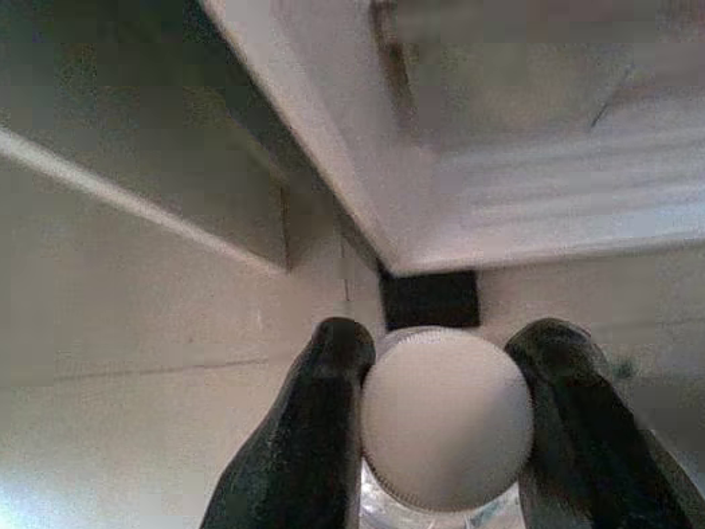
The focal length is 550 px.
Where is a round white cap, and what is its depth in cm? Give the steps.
Location: (446, 402)
Edge pixels: (447, 329), (447, 510)
Size in the image = 510 - 329 = 181 px
Real size ≈ 2.8 cm
Depth = focal length × real size / size in the image = 550 × 2.8 / 181 = 8.5 cm
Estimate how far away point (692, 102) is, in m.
0.545
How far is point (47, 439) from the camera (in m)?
0.717
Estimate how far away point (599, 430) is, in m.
0.067
